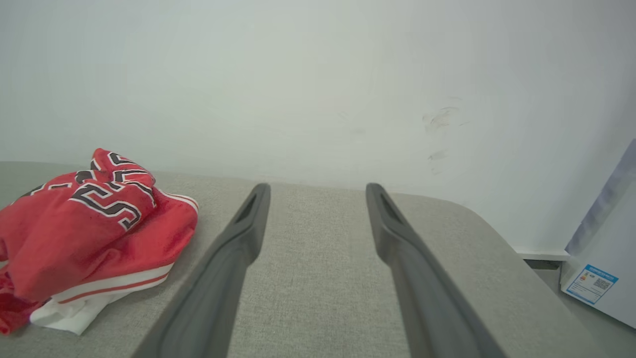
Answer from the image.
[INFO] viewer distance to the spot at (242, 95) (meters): 0.569
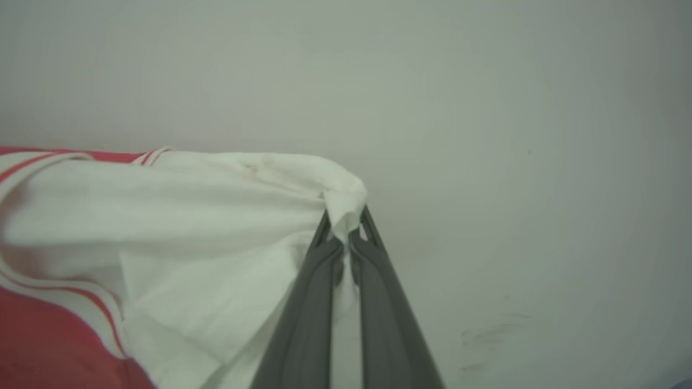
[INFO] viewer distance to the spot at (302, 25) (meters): 0.204
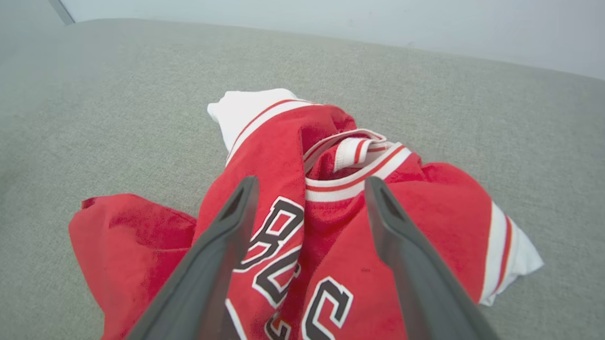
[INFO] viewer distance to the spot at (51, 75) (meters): 0.395
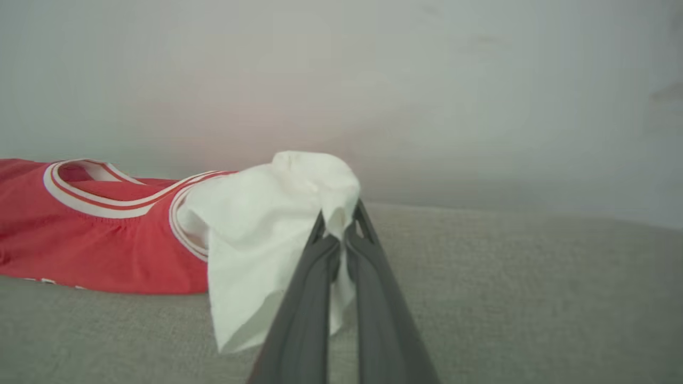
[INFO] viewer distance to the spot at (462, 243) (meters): 0.188
